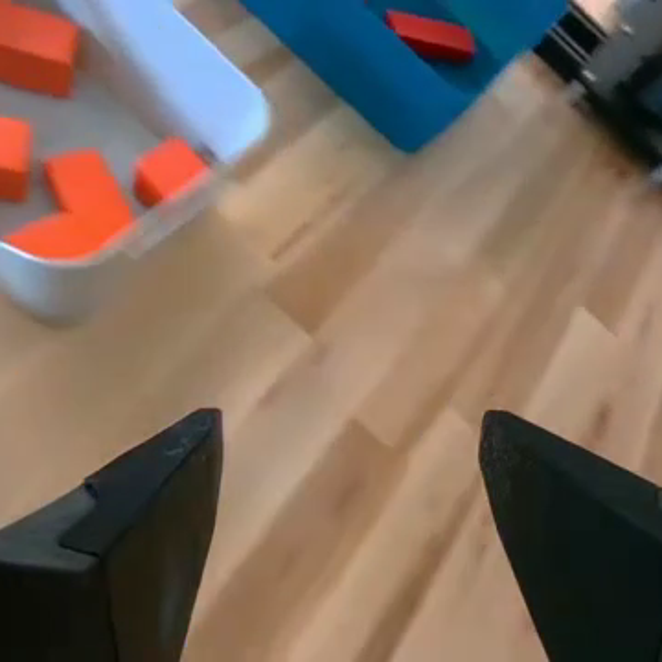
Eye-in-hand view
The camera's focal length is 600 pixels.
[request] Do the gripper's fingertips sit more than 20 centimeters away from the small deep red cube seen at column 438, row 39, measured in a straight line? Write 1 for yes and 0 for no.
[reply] 1
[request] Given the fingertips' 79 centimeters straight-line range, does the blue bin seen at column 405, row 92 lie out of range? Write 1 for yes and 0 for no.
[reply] 0
